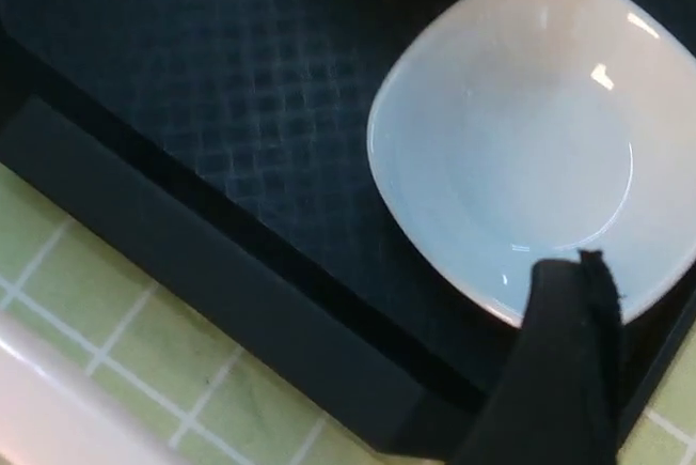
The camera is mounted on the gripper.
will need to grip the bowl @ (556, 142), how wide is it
Something like 0.131 meters.
